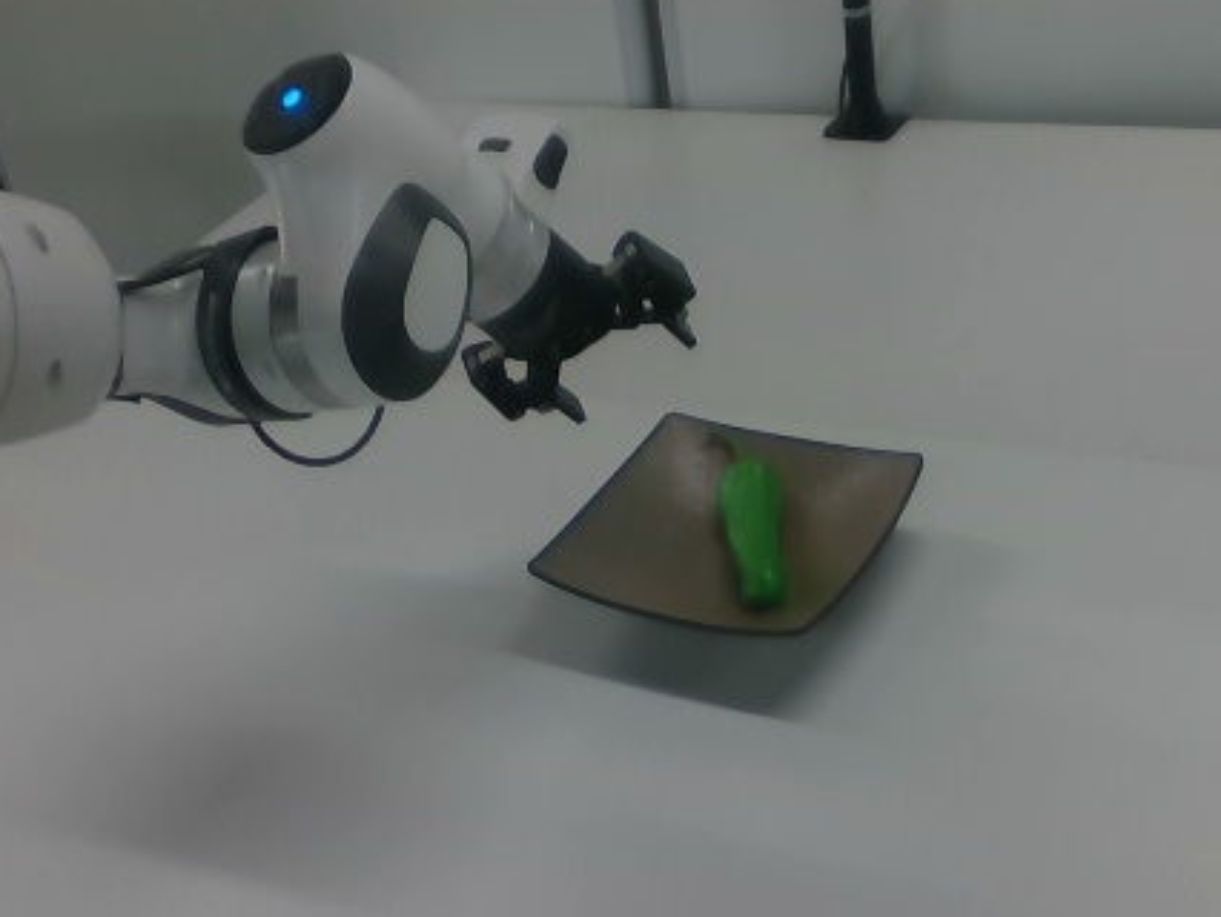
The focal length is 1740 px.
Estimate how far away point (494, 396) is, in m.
1.119
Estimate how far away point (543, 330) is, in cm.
104.4
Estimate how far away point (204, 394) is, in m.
0.932
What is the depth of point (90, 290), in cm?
70.8
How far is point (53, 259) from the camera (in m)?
0.694
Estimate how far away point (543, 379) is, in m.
1.113
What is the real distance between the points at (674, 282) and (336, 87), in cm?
28.2
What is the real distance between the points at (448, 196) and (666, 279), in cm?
19.2
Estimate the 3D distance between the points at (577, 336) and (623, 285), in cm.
4.5
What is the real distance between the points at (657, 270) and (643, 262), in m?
0.014
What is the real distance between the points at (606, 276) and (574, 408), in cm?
12.2
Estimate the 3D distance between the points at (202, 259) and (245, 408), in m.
0.084
